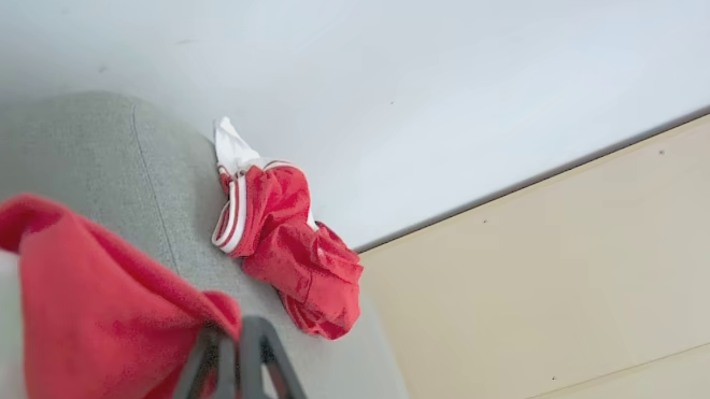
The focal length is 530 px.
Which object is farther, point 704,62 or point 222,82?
point 704,62

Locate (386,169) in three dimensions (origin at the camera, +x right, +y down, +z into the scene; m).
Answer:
(0.060, -0.061, 1.176)

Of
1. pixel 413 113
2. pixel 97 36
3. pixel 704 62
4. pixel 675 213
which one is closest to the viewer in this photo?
pixel 97 36

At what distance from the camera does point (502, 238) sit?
156.3 centimetres

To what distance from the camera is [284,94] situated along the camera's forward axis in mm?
765

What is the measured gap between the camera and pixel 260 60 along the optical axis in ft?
2.22

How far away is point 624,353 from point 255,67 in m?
1.27

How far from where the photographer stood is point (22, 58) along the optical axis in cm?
49.0

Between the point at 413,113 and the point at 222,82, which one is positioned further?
the point at 413,113

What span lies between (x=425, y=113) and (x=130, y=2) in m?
0.61

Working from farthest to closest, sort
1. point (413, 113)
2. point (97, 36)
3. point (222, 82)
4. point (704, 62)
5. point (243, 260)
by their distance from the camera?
point (704, 62)
point (413, 113)
point (222, 82)
point (97, 36)
point (243, 260)

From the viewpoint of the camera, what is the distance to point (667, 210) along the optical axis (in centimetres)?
154.2

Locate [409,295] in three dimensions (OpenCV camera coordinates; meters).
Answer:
(0.151, 0.272, 1.549)

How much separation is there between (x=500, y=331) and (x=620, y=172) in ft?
1.67

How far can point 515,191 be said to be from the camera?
160.2cm

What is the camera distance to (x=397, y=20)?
0.74 meters

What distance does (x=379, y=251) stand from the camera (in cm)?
158.5

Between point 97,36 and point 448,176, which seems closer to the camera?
point 97,36

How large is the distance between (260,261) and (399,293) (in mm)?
1150

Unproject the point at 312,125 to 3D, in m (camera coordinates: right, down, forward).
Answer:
(-0.070, -0.118, 0.874)

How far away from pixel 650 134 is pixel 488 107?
32.07 inches

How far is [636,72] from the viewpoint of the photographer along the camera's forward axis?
1.24m

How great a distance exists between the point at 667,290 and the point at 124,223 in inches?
58.49
